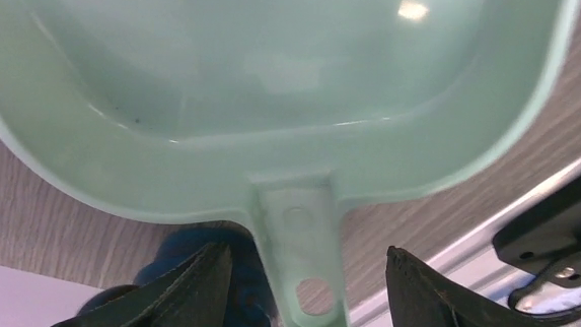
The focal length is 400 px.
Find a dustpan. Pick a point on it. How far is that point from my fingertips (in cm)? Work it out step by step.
Where the fingertips would meet: pixel (308, 251), depth ≈ 14.9 cm
Dustpan: pixel (276, 68), depth ≈ 11.9 cm
Ahead = object depth - fingertip depth = 11.9 - 14.9 = -3.0 cm
Right of the fingertips ≈ -0.9 cm
Down from the fingertips ≈ -5.8 cm
Straight-line distance = √(ahead² + right² + down²) = √((-3.0)² + (-0.9)² + (-5.8)²) = 6.6 cm
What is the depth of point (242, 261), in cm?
15.9
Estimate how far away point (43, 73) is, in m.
0.113
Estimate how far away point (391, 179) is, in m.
0.116
